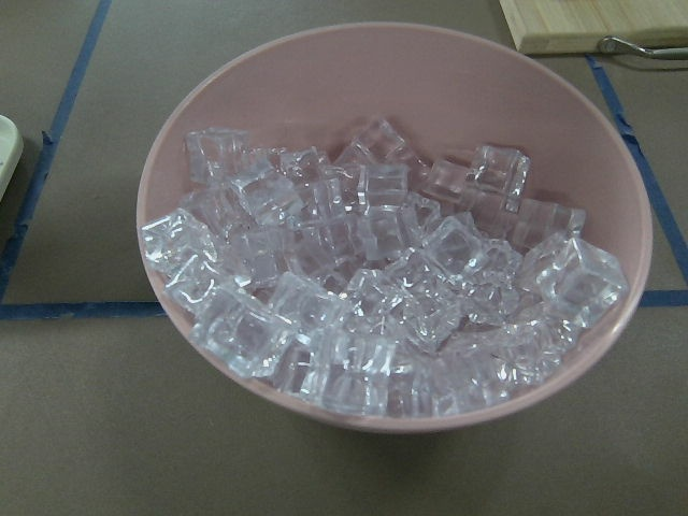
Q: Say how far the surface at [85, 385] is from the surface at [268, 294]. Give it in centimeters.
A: Looks like 11.9 cm.
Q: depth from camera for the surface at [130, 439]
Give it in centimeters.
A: About 24.2 cm from the camera.
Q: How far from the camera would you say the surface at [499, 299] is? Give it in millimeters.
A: Depth: 224 mm.
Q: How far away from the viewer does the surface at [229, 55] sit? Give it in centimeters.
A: Maybe 39.3 cm.
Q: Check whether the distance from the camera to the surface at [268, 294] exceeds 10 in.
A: no
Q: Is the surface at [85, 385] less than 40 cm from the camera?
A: yes
